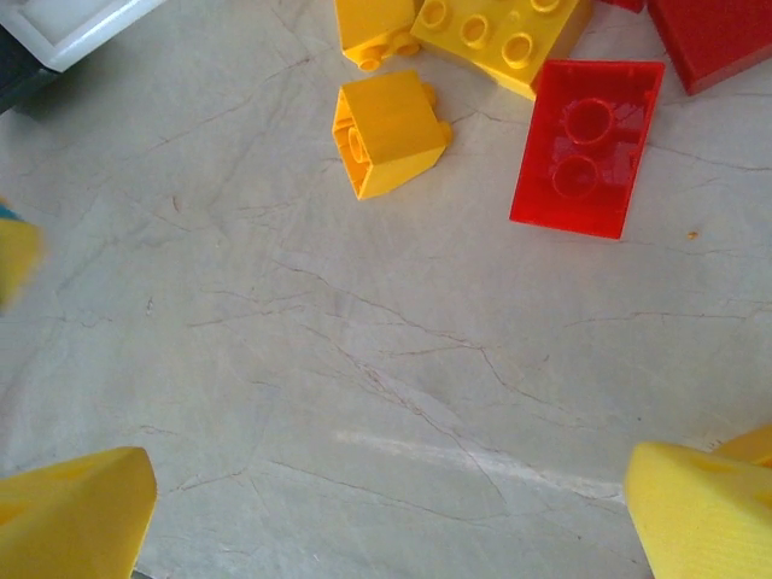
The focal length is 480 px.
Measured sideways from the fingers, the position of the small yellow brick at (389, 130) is 0.1 centimeters right.
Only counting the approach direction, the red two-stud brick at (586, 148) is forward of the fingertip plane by 7.3 centimeters.
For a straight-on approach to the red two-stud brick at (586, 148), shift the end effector 5.8 centimeters right and 4.9 centimeters up.
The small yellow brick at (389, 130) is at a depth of 16.1 centimeters.
